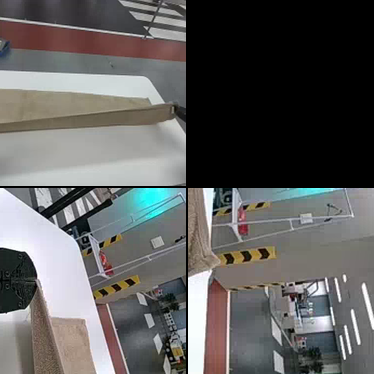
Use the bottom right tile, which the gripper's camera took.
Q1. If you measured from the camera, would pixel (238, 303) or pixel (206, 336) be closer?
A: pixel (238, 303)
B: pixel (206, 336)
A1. B

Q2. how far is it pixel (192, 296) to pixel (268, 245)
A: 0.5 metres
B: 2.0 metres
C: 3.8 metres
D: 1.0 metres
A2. B

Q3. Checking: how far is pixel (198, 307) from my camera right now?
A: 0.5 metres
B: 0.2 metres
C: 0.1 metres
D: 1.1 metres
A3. A

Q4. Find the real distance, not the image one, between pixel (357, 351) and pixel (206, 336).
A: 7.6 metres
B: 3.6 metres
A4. A

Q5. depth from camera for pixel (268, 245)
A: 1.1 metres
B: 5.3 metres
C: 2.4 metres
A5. C

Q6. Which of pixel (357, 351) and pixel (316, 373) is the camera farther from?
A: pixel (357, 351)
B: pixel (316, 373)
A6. B

